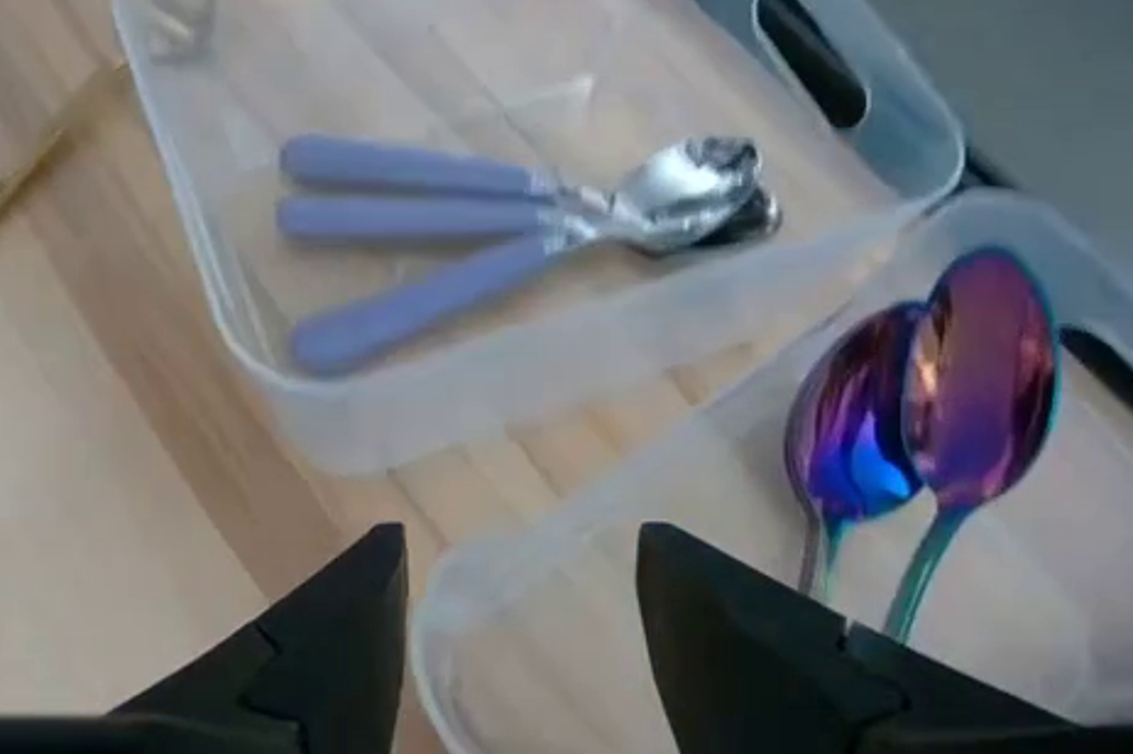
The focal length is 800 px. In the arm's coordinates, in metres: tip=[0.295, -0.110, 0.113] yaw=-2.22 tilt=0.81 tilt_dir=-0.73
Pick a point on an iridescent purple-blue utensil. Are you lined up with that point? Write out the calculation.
Iridescent purple-blue utensil: at (980, 410)
Going straight down, the gripper lands at: (464, 669)
Error right in the picture ~ 0.124 m
Error up in the picture ~ 0.057 m
Picture right, in the arm's axes = (cos(yaw), sin(yaw)) = (cos(-2.22), sin(-2.22)) = (-0.605, -0.797)
Picture up, in the arm's axes = (-sin(yaw), cos(yaw)) = (0.797, -0.605)
Move = error right * picture right + error up * picture up = 0.124 * (-0.605, -0.797) + 0.057 * (0.797, -0.605) = (-0.030, -0.133) m
Goal = tip + move = (0.295, -0.110) + (-0.030, -0.133) = (0.265, -0.243) m
Distance to move = sqrt((-0.030)**2 + (-0.133)**2) = 0.136 m
Lined up (within 0.02 m)? 0.136 >= 0.02, so no
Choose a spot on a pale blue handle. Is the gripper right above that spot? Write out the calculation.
Pale blue handle: at (321, 157)
Going straight down, the gripper lands at: (464, 669)
Error right in the picture ~ -0.049 m
Error up in the picture ~ 0.162 m
Picture right, in the arm's axes = (cos(yaw), sin(yaw)) = (cos(-2.22), sin(-2.22)) = (-0.605, -0.797)
Picture up, in the arm's axes = (-sin(yaw), cos(yaw)) = (0.797, -0.605)
Move = error right * picture right + error up * picture up = -0.049 * (-0.605, -0.797) + 0.162 * (0.797, -0.605) = (0.159, -0.059) m
Goal = tip + move = (0.295, -0.110) + (0.159, -0.059) = (0.454, -0.169) m
Distance to move = sqrt(0.159**2 + (-0.059)**2) = 0.170 m
Lined up (within 0.02 m)? 0.170 >= 0.02, so no
